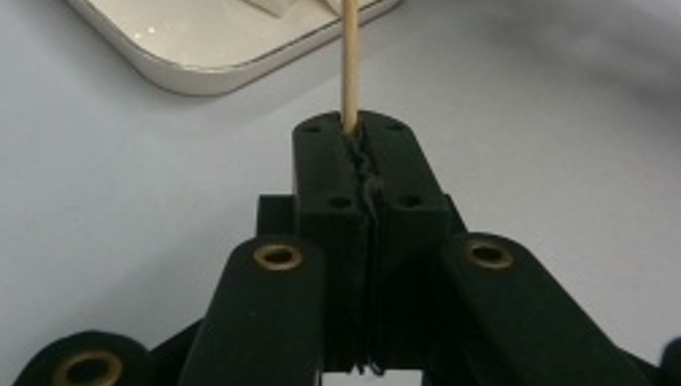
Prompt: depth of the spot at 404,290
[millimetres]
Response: 82 millimetres.

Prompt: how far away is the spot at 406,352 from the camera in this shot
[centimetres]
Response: 8.4 centimetres.

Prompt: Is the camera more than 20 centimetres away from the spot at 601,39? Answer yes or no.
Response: Yes.

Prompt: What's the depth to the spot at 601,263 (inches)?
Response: 8.2 inches.

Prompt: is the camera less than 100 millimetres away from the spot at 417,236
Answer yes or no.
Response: Yes.

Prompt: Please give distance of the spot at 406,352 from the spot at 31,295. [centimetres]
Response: 10.7 centimetres.

